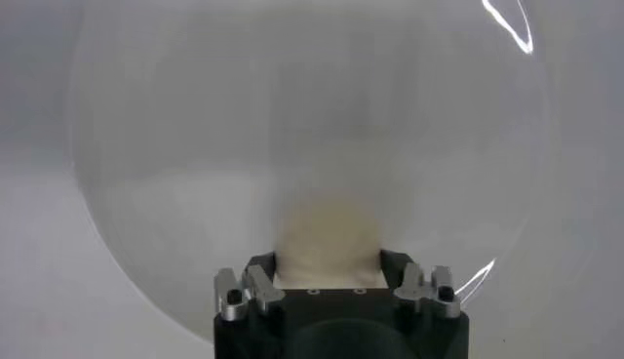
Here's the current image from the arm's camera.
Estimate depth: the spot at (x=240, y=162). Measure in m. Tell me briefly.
0.219 m, roughly.

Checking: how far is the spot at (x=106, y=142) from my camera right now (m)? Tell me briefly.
Roughly 0.195 m from the viewpoint.

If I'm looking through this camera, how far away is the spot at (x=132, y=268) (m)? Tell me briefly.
Estimated at 0.213 m.

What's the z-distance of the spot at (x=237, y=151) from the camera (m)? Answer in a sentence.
The camera is 0.218 m from the spot at (x=237, y=151).

